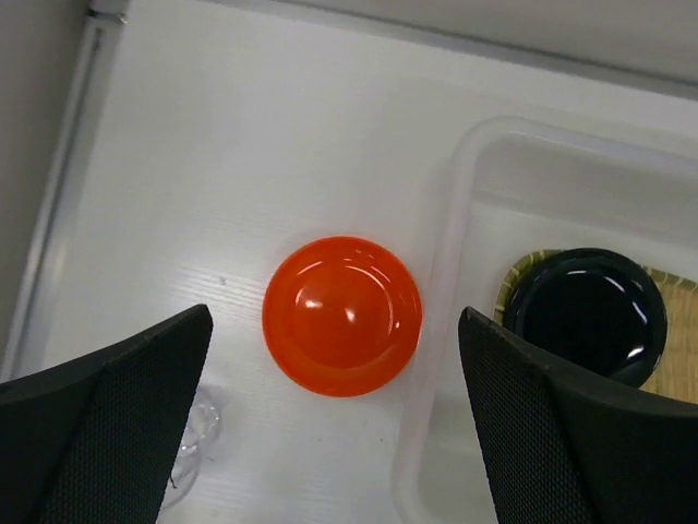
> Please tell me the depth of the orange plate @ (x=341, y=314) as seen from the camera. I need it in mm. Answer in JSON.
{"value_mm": 418}
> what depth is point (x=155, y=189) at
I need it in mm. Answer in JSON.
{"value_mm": 426}
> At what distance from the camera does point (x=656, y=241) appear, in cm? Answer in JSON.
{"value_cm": 43.2}
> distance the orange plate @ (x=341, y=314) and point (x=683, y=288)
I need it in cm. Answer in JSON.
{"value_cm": 32.9}
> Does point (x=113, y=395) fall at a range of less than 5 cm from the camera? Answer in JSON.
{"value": false}
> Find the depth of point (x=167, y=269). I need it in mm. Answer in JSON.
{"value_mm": 420}
